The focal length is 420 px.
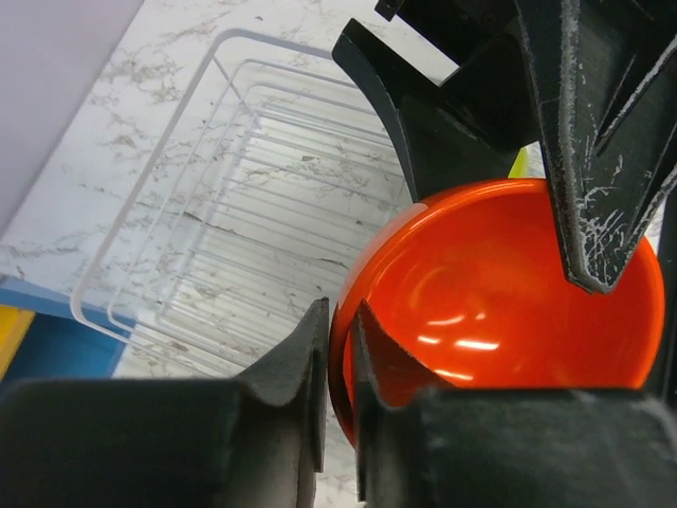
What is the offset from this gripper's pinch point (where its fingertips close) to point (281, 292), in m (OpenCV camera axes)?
(-0.065, 0.021, 0.291)

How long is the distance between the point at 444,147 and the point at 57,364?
45.3 cm

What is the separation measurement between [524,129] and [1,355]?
0.373 metres

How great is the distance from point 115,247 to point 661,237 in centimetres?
59.3

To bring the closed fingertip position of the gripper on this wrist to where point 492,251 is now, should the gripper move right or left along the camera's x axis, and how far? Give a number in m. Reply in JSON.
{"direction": "right", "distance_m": 0.061}

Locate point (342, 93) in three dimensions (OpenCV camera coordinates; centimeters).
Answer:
(-0.3, -19.8, 50.6)

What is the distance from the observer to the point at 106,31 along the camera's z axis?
1.778 ft

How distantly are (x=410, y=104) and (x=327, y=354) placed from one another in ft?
0.386

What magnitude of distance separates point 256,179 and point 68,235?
232mm

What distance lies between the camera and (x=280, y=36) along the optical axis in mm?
541

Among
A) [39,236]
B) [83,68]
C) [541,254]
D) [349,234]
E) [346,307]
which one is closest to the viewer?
[346,307]

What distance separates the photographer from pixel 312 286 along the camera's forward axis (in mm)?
439

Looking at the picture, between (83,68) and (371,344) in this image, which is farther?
(83,68)

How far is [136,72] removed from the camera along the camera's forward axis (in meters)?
0.546

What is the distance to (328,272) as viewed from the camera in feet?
1.449

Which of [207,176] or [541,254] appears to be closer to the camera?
[541,254]

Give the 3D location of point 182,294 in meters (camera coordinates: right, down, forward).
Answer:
(-0.176, 0.042, 0.449)

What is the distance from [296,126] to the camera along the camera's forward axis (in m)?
0.498

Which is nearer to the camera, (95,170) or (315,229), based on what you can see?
(315,229)

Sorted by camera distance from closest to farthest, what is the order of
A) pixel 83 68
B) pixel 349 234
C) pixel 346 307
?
pixel 346 307 → pixel 349 234 → pixel 83 68

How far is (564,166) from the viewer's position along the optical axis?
0.106m

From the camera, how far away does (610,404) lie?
0.109ft

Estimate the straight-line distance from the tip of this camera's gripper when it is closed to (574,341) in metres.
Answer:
0.095

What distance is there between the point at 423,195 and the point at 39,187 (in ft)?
1.737

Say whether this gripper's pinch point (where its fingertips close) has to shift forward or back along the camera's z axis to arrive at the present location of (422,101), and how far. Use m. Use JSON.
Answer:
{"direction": "forward", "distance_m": 0.035}

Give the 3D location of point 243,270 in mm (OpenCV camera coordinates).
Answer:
(-110, 16, 451)

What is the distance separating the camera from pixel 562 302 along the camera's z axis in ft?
0.539
